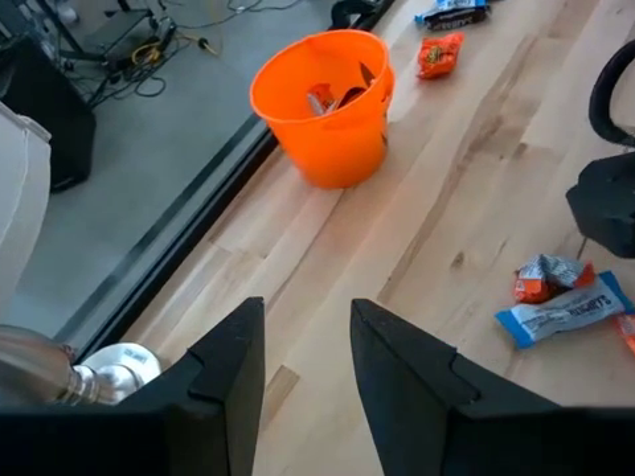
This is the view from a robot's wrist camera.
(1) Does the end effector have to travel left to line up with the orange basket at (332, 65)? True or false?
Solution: false
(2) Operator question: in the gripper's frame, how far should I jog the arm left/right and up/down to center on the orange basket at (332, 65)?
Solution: Move 2.4 in right and 3.1 in up.
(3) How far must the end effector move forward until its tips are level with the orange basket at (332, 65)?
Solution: Close to 17.2 in.
